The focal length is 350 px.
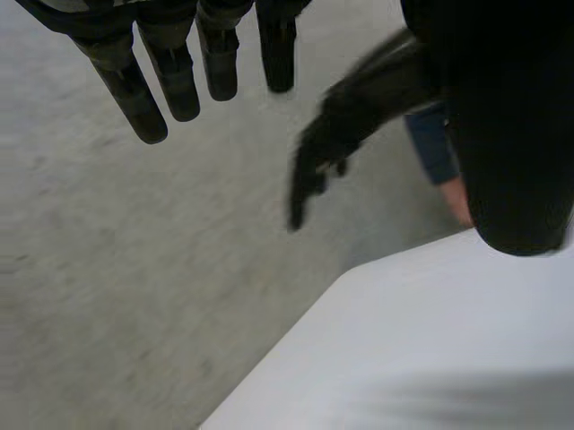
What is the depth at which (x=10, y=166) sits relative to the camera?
2.040ft

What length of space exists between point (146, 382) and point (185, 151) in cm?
49.3

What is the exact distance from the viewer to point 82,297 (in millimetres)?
616

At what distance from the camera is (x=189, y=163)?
82.0 cm

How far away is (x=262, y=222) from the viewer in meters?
0.878

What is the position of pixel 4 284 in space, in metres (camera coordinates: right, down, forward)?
(-0.458, 0.108, 0.563)

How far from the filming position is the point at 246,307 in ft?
2.556

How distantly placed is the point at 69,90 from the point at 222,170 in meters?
0.357

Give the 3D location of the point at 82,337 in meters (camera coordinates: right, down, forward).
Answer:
(-0.351, 0.204, 0.596)

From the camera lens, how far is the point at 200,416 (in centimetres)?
65.4

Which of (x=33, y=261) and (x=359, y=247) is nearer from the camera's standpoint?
(x=33, y=261)

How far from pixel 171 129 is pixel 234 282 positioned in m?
0.386

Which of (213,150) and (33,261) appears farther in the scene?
(213,150)

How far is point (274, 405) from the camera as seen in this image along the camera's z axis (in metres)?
0.541

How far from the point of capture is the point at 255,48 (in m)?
1.058

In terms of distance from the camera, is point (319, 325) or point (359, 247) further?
point (359, 247)

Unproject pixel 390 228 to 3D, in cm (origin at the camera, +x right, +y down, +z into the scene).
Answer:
(33.4, 3.6, 114.3)

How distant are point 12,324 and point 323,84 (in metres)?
1.047

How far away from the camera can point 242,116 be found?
3.127ft

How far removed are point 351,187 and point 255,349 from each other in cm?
57.6

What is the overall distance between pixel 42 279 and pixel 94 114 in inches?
13.91
